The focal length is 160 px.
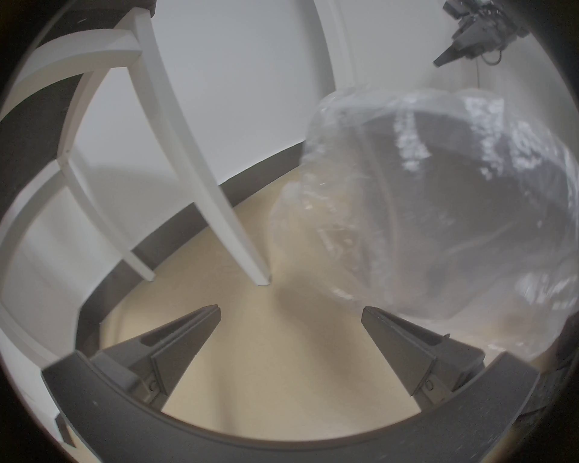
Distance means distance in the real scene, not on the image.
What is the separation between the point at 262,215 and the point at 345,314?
342 millimetres

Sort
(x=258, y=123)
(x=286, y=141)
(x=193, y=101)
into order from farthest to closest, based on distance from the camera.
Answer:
(x=286, y=141) → (x=258, y=123) → (x=193, y=101)

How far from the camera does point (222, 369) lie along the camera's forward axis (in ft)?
0.580

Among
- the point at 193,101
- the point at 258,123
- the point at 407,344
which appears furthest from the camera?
the point at 258,123

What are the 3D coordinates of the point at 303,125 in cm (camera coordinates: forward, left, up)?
(60.7, -5.9, 47.5)

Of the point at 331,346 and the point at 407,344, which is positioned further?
the point at 331,346

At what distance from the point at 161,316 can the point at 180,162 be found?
1.150 feet

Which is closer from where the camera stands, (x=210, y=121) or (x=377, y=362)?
(x=377, y=362)

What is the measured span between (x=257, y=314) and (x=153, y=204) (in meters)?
0.410

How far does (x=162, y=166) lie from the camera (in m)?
0.335

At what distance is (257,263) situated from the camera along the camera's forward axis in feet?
0.818

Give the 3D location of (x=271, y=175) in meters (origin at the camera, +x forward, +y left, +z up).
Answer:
(0.598, 0.071, 0.226)

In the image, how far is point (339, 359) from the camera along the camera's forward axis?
161 mm

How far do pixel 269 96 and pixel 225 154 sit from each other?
0.908ft

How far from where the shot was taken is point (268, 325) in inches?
8.62

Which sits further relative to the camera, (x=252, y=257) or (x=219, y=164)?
(x=219, y=164)

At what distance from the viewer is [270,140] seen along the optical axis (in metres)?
0.536

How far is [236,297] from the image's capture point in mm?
268

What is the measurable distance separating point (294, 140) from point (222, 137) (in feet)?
1.043

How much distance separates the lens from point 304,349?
18.3 cm

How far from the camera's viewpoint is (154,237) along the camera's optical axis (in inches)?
14.78

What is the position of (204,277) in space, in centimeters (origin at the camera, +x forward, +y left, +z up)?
(32.5, 19.8, -10.5)

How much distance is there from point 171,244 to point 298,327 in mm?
452
